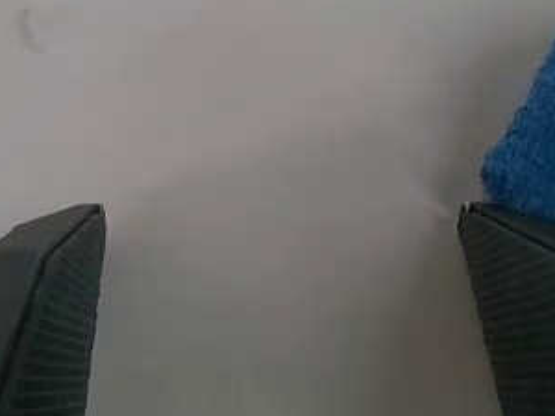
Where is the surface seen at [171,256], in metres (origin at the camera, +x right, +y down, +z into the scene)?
(-0.015, 0.007, 0.105)

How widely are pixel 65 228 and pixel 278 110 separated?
0.043 metres

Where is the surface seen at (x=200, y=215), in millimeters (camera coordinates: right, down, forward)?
(-12, 1, 110)

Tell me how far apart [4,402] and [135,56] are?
0.260 feet

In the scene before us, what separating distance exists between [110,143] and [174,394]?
44 millimetres

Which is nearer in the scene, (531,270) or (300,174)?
(531,270)

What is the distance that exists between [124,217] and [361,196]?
0.117ft

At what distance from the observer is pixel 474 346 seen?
0.102 m

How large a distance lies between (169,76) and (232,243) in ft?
0.116

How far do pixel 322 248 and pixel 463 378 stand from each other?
2.6cm

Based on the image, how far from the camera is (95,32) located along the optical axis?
0.130 m

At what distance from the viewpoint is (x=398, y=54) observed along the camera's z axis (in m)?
0.126

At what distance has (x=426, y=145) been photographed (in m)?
0.114

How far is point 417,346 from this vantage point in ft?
0.332

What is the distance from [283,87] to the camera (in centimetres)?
12.3

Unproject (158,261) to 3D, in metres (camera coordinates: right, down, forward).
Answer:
(-0.017, 0.008, 0.104)

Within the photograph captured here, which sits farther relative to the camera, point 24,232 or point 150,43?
point 150,43

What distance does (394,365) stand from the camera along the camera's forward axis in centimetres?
10.0

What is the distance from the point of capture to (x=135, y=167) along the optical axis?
0.114 meters

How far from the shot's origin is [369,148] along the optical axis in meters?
0.115

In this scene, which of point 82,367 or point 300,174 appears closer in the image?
point 82,367
